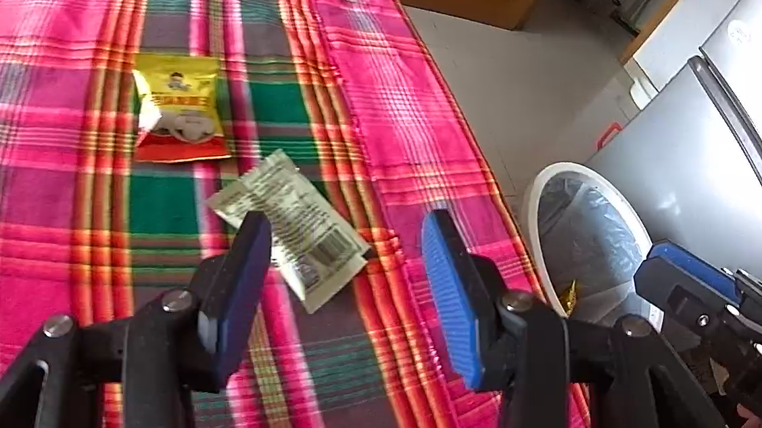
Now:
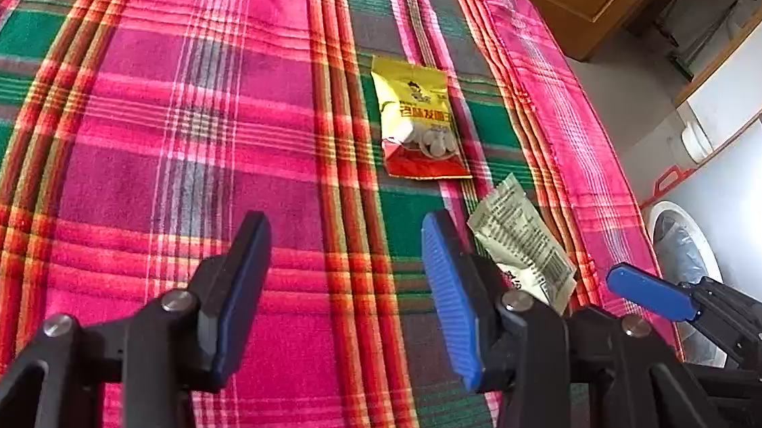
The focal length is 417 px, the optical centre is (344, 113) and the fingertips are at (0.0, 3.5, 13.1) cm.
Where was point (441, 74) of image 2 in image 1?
[221, 61]
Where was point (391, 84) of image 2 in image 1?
[148, 77]
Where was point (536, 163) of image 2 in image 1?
[327, 136]
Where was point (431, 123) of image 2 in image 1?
[182, 109]
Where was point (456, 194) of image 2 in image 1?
[211, 175]
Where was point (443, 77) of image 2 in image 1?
[218, 64]
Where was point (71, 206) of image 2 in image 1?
out of view
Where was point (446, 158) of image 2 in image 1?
[206, 141]
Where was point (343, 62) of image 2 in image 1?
[122, 64]
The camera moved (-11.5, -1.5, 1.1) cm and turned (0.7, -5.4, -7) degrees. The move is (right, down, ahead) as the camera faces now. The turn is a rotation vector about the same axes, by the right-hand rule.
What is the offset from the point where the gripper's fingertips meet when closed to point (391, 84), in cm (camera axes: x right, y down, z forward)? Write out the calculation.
Same point in image 1: (148, 77)
Lens distortion: too large to triangulate
Estimated depth ≈ 22.4 cm
Right of the camera = (x − centre x) × depth ÷ focal length = (391 − 344) × 22.4 ÷ 417 = 2.5 cm
Down from the camera = (y − centre y) × depth ÷ focal length = (84 − 113) × 22.4 ÷ 417 = -1.6 cm
Offset = (right, down, depth) − fingertips = (2.5, -1.6, 22.4) − (0.0, 3.5, 13.1) = (2.5, -5.1, 9.3) cm
Is that point where the fingertips would close? no
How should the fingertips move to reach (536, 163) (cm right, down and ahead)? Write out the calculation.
Same point in image 1: (327, 136)
Lens distortion: too large to triangulate
Estimated depth ≈ 25.5 cm
Right of the camera ≈ 12.8 cm
Down from the camera ≈ 3.3 cm
Offset = (right, down, depth) − fingertips = (12.8, 3.3, 25.5) − (0.0, 3.5, 13.1) = (12.8, -0.2, 12.4) cm
Is that point where the fingertips would close? no
